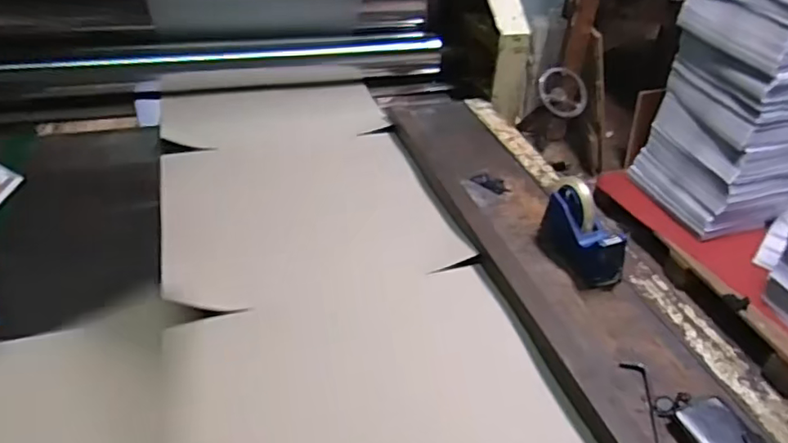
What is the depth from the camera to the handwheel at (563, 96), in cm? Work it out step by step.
Opposite edges: (562, 66), (562, 118)
Real span across the line of sight ≈ 12.2 cm
Span in the image = 118 - 66 = 52 px
Focal length ≈ 590 px
Depth = focal length × real span / span in the image = 590 × 12.2 / 52 = 138.4 cm
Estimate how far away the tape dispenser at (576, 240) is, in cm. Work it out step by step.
Opposite edges: (548, 199), (620, 281)
Real span across the line of sight ≈ 17.1 cm
Span in the image = √((620 - 548)² + (281 - 199)²) = 109 px
Depth = focal length × real span / span in the image = 590 × 17.1 / 109 = 92.6 cm
